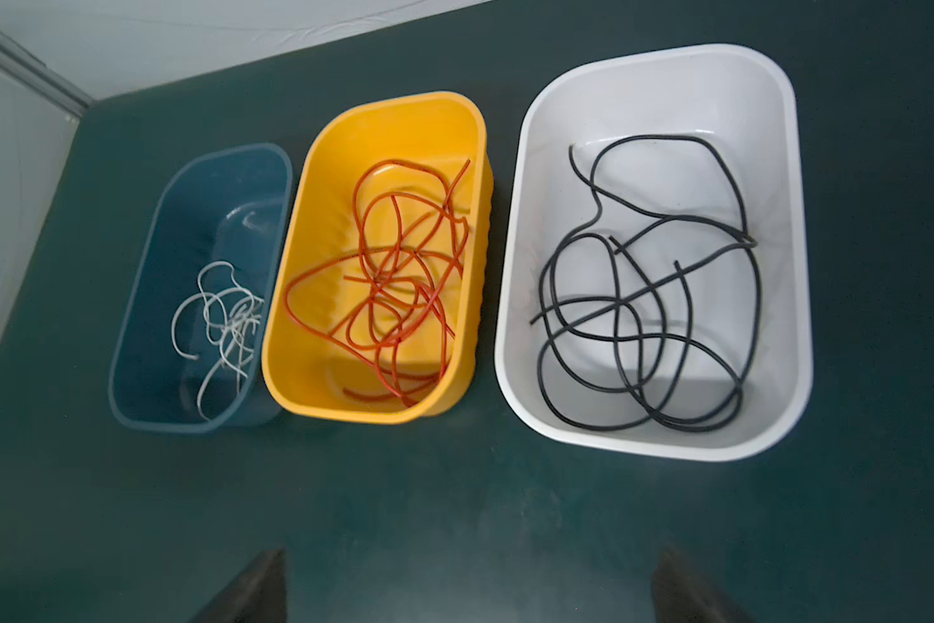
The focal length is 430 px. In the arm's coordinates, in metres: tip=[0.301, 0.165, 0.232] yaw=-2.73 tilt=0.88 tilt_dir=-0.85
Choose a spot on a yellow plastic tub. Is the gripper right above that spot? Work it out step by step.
Yellow plastic tub: pixel (425, 129)
Going straight down, the gripper lands at: (578, 519)
Gap right in the image ≈ -0.097 m
Gap up in the image ≈ 0.293 m
Image right, in the arm's axes = (cos(yaw), sin(yaw)) = (cos(-2.73), sin(-2.73)) = (-0.916, -0.400)
Image up, in the arm's axes = (-sin(yaw), cos(yaw)) = (0.400, -0.916)
Move = gap right × image right + gap up × image up = -0.097 × (-0.916, -0.400) + 0.293 × (0.400, -0.916) = (0.206, -0.230) m
Target = tip + move = (0.301, 0.165) + (0.206, -0.230) = (0.507, -0.065) m
Length of the move = √(0.206² + (-0.230)²) = 0.309 m
Lined up (within 0.02 m)? 0.309 ≥ 0.02, so no
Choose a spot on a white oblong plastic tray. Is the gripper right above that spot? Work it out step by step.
White oblong plastic tray: pixel (716, 92)
Going straight down, the gripper lands at: (578, 519)
Gap right in the image ≈ 0.121 m
Gap up in the image ≈ 0.254 m
Image right, in the arm's axes = (cos(yaw), sin(yaw)) = (cos(-2.73), sin(-2.73)) = (-0.916, -0.400)
Image up, in the arm's axes = (-sin(yaw), cos(yaw)) = (0.400, -0.916)
Move = gap right × image right + gap up × image up = 0.121 × (-0.916, -0.400) + 0.254 × (0.400, -0.916) = (-0.009, -0.281) m
Target = tip + move = (0.301, 0.165) + (-0.009, -0.281) = (0.292, -0.116) m
Length of the move = √((-0.009)² + (-0.281)²) = 0.281 m
Lined up (within 0.02 m)? 0.281 ≥ 0.02, so no
